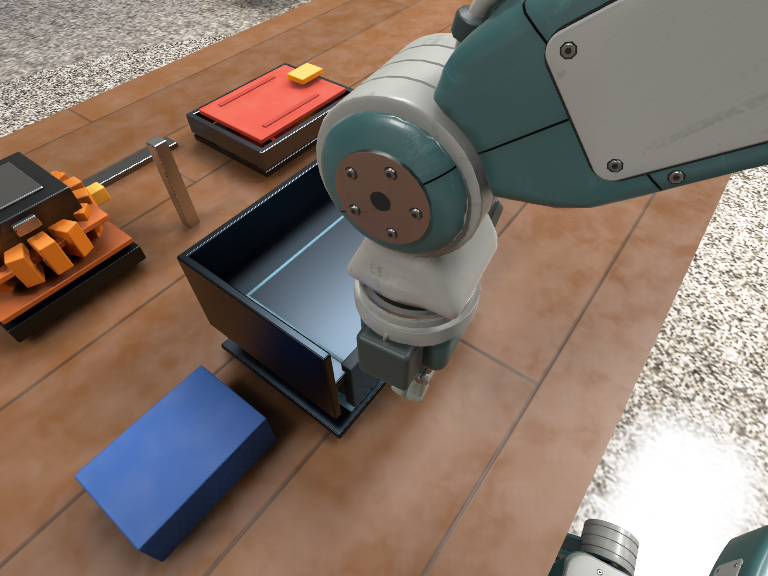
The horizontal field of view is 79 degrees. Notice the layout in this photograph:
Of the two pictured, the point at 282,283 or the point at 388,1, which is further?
the point at 388,1

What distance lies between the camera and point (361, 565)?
379 mm

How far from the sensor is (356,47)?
99.4 centimetres

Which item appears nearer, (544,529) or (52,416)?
(544,529)

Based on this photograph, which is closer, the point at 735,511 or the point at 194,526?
the point at 194,526

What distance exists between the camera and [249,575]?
1.230 feet

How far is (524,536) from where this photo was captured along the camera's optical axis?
392 millimetres

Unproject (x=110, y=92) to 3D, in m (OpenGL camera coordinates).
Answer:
(-0.516, 0.369, -0.875)

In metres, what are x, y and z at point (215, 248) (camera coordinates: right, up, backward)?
(-0.152, 0.036, -0.418)

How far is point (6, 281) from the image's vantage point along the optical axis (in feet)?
1.579

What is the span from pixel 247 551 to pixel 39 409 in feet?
0.871

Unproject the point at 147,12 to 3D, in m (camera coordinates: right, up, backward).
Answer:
(-1.673, 1.949, -3.282)

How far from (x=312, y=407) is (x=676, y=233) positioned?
53.0 cm

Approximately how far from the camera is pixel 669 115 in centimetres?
11.4

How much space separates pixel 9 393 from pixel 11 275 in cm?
12.2

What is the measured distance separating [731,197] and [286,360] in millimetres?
2263

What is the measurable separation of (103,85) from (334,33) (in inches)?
87.52

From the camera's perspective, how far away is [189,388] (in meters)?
0.426

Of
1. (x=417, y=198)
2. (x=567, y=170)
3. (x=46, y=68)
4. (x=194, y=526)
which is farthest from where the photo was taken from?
(x=46, y=68)

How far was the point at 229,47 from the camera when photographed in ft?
3.270

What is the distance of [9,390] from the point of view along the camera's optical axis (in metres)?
0.481

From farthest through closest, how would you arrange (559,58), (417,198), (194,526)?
(194,526)
(417,198)
(559,58)

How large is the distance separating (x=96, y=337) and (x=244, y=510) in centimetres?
27.1
